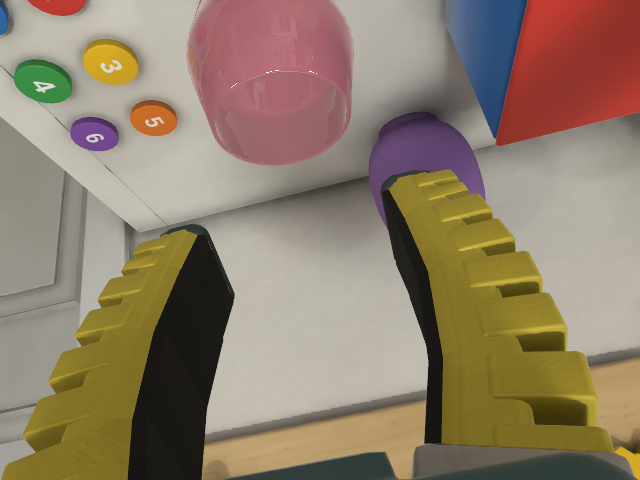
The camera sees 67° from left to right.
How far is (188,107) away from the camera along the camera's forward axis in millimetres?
453

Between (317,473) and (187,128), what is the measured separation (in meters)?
0.462

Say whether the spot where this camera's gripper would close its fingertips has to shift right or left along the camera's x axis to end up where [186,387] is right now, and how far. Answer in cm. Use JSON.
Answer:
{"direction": "left", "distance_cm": 2.4}

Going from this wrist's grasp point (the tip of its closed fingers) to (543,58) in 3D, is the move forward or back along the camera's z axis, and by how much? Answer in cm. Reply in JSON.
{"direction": "forward", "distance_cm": 13.8}

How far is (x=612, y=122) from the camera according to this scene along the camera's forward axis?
0.576 meters

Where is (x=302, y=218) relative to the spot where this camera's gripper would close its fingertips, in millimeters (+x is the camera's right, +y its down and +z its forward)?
(-17, -30, 460)

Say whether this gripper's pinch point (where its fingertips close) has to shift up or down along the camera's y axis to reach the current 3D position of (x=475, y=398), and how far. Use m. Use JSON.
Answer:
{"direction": "down", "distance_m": 0.019}

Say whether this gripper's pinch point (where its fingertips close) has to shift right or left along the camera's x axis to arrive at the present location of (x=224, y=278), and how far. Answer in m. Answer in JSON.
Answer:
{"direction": "left", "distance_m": 0.024}

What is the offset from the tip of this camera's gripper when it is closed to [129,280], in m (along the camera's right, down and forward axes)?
(-0.042, 0.007, -0.023)

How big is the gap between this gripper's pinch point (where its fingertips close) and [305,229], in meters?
0.453

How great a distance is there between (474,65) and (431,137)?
121 mm

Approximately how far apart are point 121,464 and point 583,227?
558 millimetres

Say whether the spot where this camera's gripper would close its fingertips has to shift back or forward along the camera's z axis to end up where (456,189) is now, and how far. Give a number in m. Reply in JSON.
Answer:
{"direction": "back", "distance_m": 0.023}

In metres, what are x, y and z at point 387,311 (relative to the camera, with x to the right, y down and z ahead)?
(0.074, 0.079, 0.530)

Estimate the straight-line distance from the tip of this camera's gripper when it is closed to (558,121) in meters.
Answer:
0.273

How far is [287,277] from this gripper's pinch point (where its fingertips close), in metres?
0.433

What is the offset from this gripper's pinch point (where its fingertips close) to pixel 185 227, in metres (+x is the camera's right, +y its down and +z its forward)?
(-0.034, -0.007, -0.003)

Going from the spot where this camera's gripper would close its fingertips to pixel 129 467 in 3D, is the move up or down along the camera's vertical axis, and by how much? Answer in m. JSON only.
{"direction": "down", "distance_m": 0.032}

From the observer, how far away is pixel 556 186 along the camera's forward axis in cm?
55.5

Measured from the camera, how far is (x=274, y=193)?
605mm
